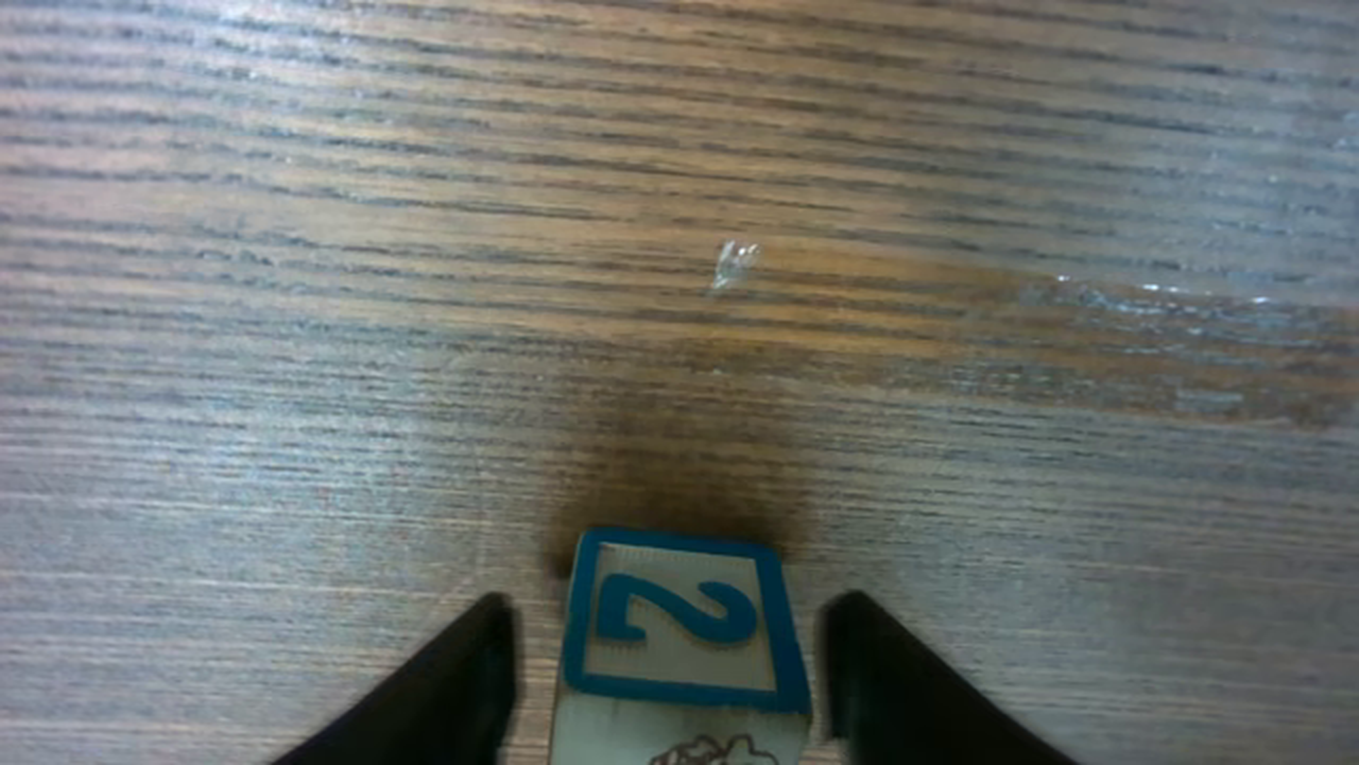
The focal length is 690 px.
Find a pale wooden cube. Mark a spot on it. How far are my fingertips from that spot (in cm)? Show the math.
Where the fingertips would meet: at (674, 628), depth ≈ 9.5 cm
Pale wooden cube: at (682, 687), depth ≈ 7.9 cm
Ahead = object depth - fingertip depth = 7.9 - 9.5 = -1.6 cm
Right of the fingertips ≈ 0.1 cm
Down from the fingertips ≈ 0.1 cm
Straight-line distance = sqrt(ahead^2 + right^2 + down^2) = sqrt((-1.6)^2 + 0.1^2 + 0.1^2) = 1.6 cm
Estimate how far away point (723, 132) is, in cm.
7.7
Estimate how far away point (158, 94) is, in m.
0.07
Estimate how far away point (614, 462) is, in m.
0.10
